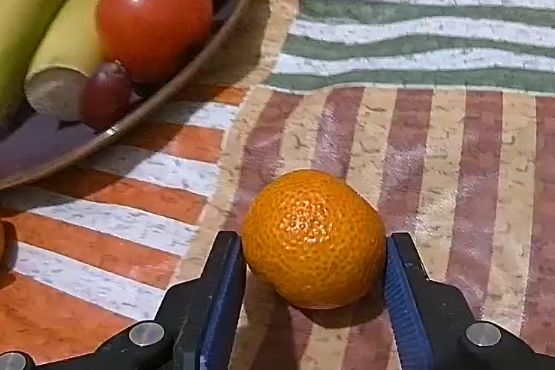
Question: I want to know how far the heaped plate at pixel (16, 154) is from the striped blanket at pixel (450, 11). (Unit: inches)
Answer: 8.1

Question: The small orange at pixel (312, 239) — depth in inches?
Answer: 4.2

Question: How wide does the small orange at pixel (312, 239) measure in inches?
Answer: 1.5

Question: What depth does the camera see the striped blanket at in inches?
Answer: 7.5

